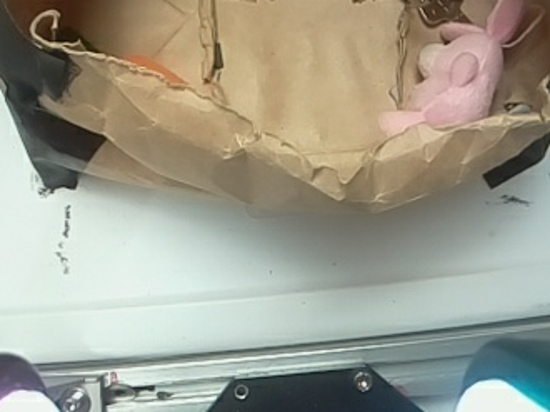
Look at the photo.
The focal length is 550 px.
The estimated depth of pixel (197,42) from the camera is 30.9 cm.
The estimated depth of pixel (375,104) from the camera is 31.0 cm.
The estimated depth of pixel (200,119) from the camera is 17.7 cm.
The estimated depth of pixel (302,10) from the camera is 31.5 cm.
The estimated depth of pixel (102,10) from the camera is 31.2 cm.
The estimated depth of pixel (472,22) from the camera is 31.4 cm.
